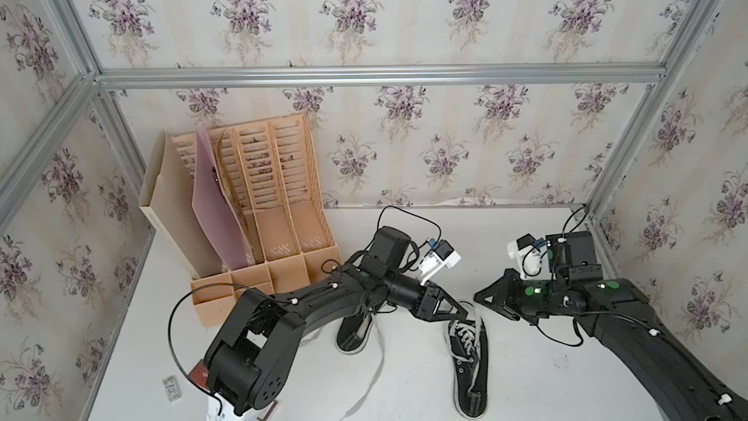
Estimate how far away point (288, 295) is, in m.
0.613
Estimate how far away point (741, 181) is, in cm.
82.4
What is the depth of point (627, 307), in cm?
57.2
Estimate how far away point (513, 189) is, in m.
1.242
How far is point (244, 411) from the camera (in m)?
0.568
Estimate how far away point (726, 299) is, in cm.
85.8
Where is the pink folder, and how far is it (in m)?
(232, 250), 0.971 m
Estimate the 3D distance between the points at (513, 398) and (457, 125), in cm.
62.5
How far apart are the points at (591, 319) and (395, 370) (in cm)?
43.9
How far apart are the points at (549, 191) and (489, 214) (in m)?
0.174
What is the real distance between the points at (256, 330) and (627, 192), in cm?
101.2
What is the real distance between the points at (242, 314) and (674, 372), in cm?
49.4
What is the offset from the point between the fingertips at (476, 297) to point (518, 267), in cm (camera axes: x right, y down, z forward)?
4.8, -5.8, -8.5
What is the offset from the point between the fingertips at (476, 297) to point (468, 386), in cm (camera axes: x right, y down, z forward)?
-0.4, 17.7, 4.8
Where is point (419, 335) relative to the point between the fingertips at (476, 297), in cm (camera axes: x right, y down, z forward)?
-8.5, 9.6, 15.0
